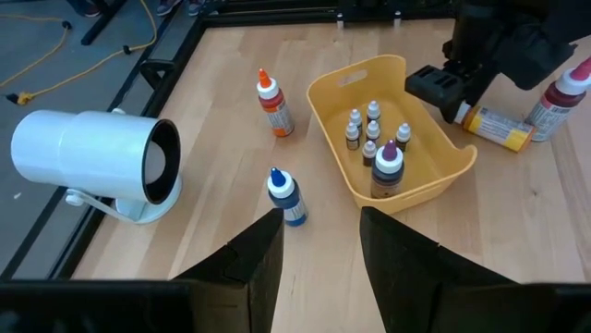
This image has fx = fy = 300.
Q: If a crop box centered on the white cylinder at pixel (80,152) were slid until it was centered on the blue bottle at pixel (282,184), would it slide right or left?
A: Right
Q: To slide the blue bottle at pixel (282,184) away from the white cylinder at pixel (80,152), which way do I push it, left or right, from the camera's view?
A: Right
